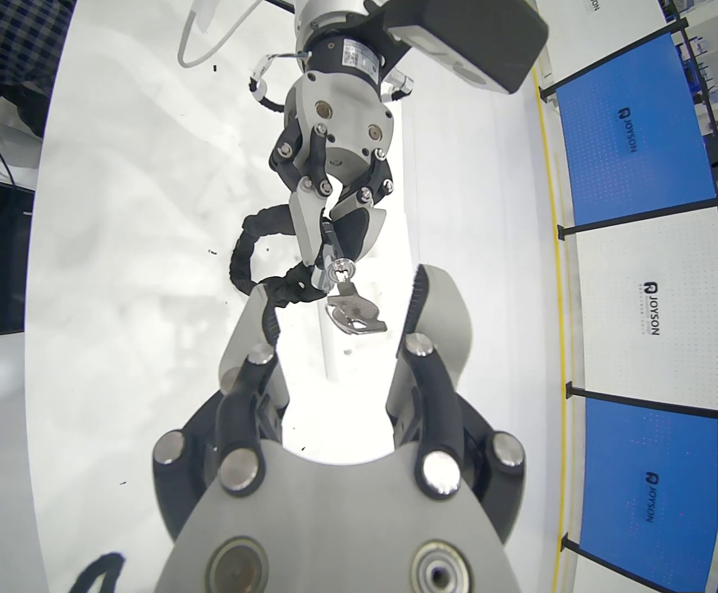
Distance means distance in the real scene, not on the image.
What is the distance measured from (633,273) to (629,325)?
1.435 feet

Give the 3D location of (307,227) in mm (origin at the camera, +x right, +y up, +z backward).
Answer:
(-29, 37, -173)

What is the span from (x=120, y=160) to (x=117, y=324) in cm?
22.1

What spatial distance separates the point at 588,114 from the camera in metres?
2.199

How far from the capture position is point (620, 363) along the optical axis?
2088 mm

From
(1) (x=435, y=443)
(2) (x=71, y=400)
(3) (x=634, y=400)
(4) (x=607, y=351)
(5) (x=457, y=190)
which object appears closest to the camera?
(1) (x=435, y=443)

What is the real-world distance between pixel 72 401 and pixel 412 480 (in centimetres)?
45.0

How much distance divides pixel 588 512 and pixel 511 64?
3606 millimetres

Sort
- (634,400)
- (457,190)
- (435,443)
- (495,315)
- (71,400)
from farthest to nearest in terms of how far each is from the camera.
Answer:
(634,400) > (495,315) > (457,190) > (71,400) > (435,443)

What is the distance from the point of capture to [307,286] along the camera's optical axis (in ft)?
0.661

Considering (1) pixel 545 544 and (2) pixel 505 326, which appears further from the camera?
(1) pixel 545 544

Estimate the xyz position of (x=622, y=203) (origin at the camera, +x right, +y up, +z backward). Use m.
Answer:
(2.255, 0.673, -2.039)

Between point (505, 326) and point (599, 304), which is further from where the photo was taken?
point (599, 304)

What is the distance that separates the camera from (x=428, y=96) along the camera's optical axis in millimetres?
1558

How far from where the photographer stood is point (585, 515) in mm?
2146

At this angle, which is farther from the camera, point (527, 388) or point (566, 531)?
point (566, 531)

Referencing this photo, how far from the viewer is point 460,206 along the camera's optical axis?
1657 millimetres

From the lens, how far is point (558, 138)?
246.0 cm

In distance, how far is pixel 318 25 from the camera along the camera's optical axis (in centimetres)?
17.6

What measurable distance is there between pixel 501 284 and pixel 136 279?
6.622 ft

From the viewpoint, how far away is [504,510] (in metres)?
0.059

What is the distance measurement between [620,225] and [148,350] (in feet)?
10.298

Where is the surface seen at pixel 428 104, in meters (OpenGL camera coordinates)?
(0.460, 1.080, -1.554)
